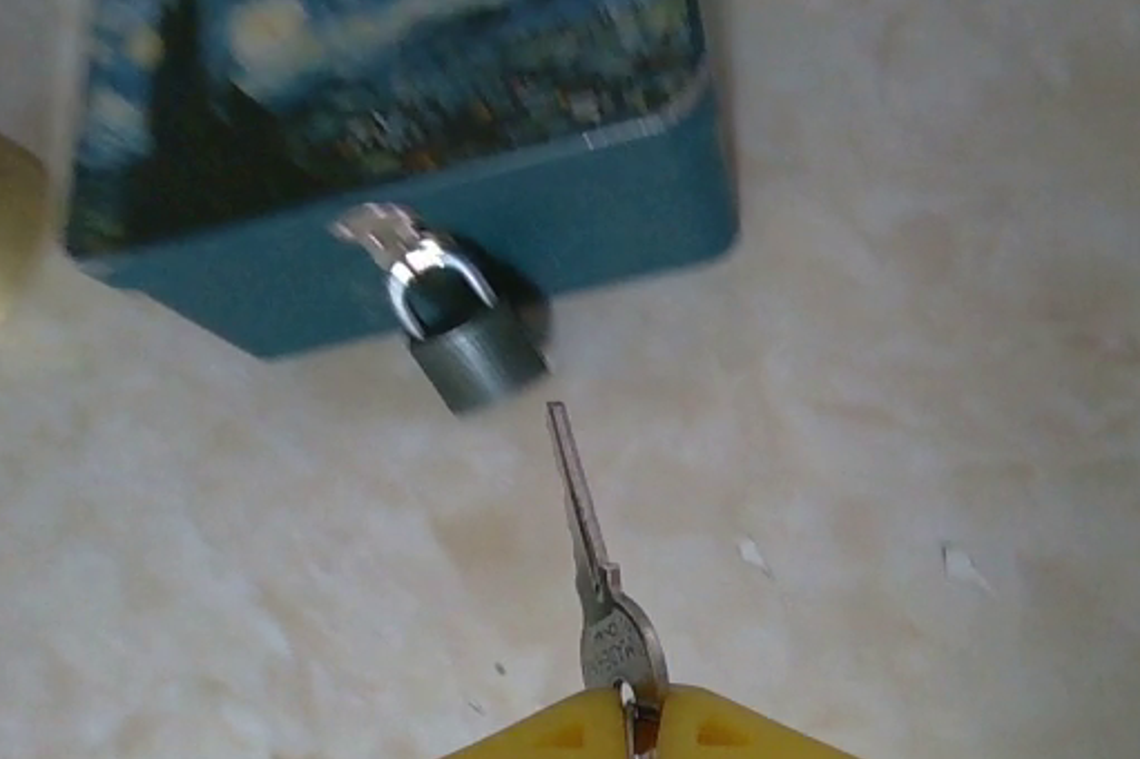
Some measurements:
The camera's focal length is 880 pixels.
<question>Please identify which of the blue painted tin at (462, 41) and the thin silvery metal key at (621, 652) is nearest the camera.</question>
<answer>thin silvery metal key</answer>
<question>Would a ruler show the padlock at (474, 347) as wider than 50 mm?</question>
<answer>No</answer>
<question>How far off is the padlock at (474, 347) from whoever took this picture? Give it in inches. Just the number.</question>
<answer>9.6</answer>
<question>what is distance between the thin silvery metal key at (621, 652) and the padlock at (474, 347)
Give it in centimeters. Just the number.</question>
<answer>15.7</answer>
